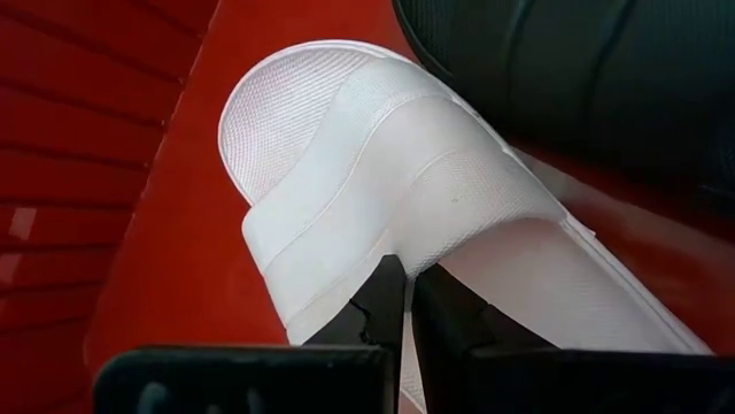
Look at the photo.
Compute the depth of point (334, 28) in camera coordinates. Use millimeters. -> Maybe 199 mm.
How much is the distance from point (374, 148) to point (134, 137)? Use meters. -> approx 0.191 m
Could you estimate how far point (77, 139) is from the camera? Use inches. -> 8.5 in.
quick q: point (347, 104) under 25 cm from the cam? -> yes
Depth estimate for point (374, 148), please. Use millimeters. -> Roughly 133 mm.
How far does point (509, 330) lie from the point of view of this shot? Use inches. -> I'd estimate 2.5 in.
